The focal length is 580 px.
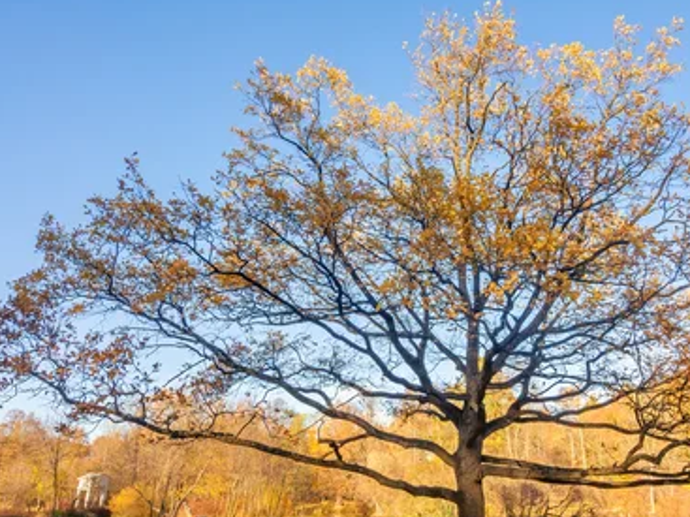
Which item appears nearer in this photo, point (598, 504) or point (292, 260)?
point (292, 260)

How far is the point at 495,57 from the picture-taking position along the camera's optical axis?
34.5 ft

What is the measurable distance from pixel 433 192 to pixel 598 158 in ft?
8.79

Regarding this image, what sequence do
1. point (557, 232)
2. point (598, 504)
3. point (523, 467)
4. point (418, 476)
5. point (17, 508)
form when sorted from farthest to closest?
point (17, 508)
point (418, 476)
point (598, 504)
point (523, 467)
point (557, 232)

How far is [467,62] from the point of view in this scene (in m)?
10.7

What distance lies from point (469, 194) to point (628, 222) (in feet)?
9.91

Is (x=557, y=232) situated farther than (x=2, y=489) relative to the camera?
No

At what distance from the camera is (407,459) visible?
3821cm

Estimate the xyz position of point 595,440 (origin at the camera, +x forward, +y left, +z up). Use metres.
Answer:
(42.81, -19.43, -14.14)

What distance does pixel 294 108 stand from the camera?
10.2 metres

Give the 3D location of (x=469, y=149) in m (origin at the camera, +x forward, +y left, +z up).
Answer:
(11.08, -2.44, 2.14)

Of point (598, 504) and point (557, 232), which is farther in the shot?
point (598, 504)

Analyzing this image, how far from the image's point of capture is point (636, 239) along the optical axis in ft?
27.2

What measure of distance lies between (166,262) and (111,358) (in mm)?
1716

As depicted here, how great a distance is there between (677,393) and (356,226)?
19.5 ft

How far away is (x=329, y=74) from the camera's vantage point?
10.6 metres

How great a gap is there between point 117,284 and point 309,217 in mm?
3641

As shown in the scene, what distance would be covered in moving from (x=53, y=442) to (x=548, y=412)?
39.0 meters

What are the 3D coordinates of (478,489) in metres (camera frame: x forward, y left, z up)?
(10.18, -2.41, -4.14)

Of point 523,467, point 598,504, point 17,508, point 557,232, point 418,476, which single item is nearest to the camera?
point 557,232

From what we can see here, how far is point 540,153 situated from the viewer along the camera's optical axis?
967 cm

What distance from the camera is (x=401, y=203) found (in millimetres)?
9542

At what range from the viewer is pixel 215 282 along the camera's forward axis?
10.3 m
